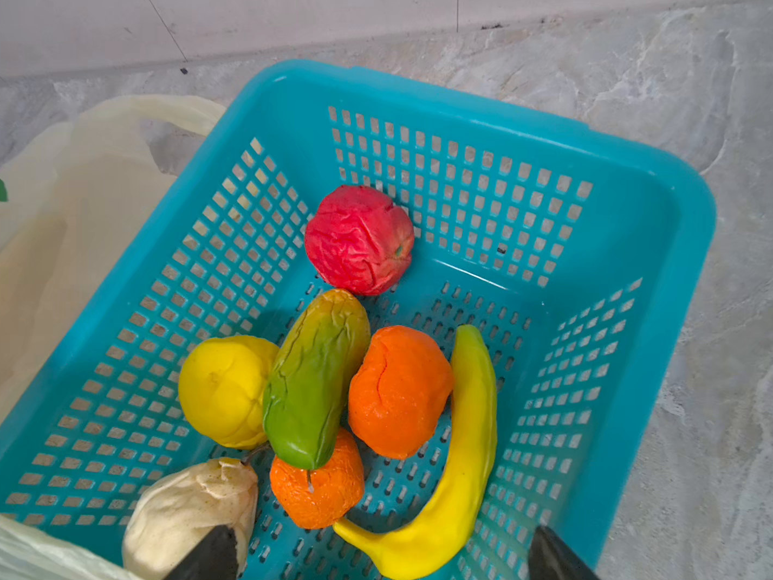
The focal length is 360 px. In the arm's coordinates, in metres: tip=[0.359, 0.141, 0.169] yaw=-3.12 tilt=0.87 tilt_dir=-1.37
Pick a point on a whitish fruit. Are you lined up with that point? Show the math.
Whitish fruit: at (186, 507)
Going straight down, the gripper lands at: (423, 515)
Gap right in the picture ≈ -0.127 m
Gap up in the picture ≈ 0.005 m
Picture right, in the arm's axes = (cos(yaw), sin(yaw)) = (cos(-3.12), sin(-3.12)) = (-1.000, -0.022)
Picture up, in the arm's axes = (-sin(yaw), cos(yaw)) = (0.022, -1.000)
Move = gap right × picture right + gap up × picture up = -0.127 × (-1.000, -0.022) + 0.005 × (0.022, -1.000) = (0.127, -0.002) m
New position = tip + move = (0.359, 0.141) + (0.127, -0.002) = (0.486, 0.139) m
Length of the move = √(0.127² + (-0.002)²) = 0.127 m
Lined up (within 0.02 m)? 0.127 ≥ 0.02, so no
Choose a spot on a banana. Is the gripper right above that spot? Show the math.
Banana: at (465, 450)
Going straight down, the gripper lands at: (423, 515)
Gap right in the picture ≈ 0.026 m
Gap up in the picture ≈ 0.030 m
Picture right, in the arm's axes = (cos(yaw), sin(yaw)) = (cos(-3.12), sin(-3.12)) = (-1.000, -0.022)
Picture up, in the arm's axes = (-sin(yaw), cos(yaw)) = (0.022, -1.000)
Move = gap right × picture right + gap up × picture up = 0.026 × (-1.000, -0.022) + 0.030 × (0.022, -1.000) = (-0.025, -0.031) m
New position = tip + move = (0.359, 0.141) + (-0.025, -0.031) = (0.334, 0.110) m
Length of the move = √((-0.025)² + (-0.031)²) = 0.040 m
Lined up (within 0.02 m)? 0.040 ≥ 0.02, so no
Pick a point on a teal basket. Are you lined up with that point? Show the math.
Teal basket: at (442, 123)
Going straight down, the gripper lands at: (423, 515)
Gap right in the picture ≈ 0.026 m
Gap up in the picture ≈ 0.183 m
Picture right, in the arm's axes = (cos(yaw), sin(yaw)) = (cos(-3.12), sin(-3.12)) = (-1.000, -0.022)
Picture up, in the arm's axes = (-sin(yaw), cos(yaw)) = (0.022, -1.000)
Move = gap right × picture right + gap up × picture up = 0.026 × (-1.000, -0.022) + 0.183 × (0.022, -1.000) = (-0.022, -0.184) m
New position = tip + move = (0.359, 0.141) + (-0.022, -0.184) = (0.337, -0.043) m
Length of the move = √((-0.022)² + (-0.184)²) = 0.185 m
Lined up (within 0.02 m)? 0.185 ≥ 0.02, so no
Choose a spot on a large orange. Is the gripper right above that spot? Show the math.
Large orange: at (400, 392)
Going straight down, the gripper lands at: (423, 515)
Gap right in the picture ≈ -0.006 m
Gap up in the picture ≈ 0.055 m
Picture right, in the arm's axes = (cos(yaw), sin(yaw)) = (cos(-3.12), sin(-3.12)) = (-1.000, -0.022)
Picture up, in the arm's axes = (-sin(yaw), cos(yaw)) = (0.022, -1.000)
Move = gap right × picture right + gap up × picture up = -0.006 × (-1.000, -0.022) + 0.055 × (0.022, -1.000) = (0.007, -0.055) m
New position = tip + move = (0.359, 0.141) + (0.007, -0.055) = (0.366, 0.086) m
Length of the move = √(0.007² + (-0.055)²) = 0.055 m
Lined up (within 0.02 m)? 0.055 ≥ 0.02, so no
